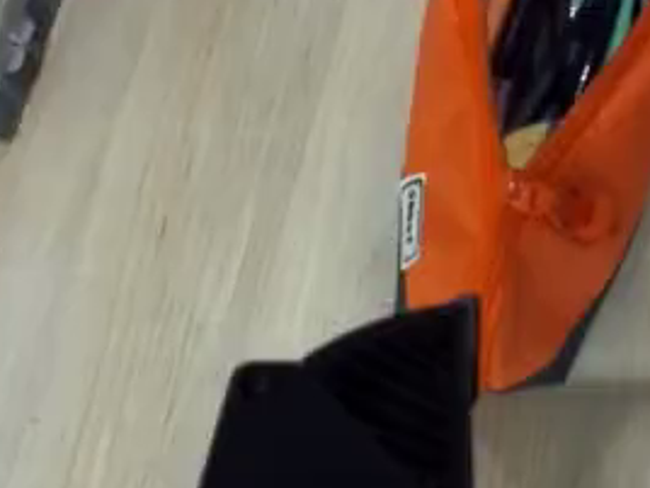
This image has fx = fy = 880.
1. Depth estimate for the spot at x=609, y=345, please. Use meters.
0.373
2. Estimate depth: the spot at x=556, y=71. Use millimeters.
381
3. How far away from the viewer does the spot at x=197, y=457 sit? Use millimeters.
403
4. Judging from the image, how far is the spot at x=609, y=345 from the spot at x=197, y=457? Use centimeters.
18.9
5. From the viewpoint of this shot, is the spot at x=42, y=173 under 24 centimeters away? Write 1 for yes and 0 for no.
0
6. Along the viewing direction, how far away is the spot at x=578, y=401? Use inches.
14.6
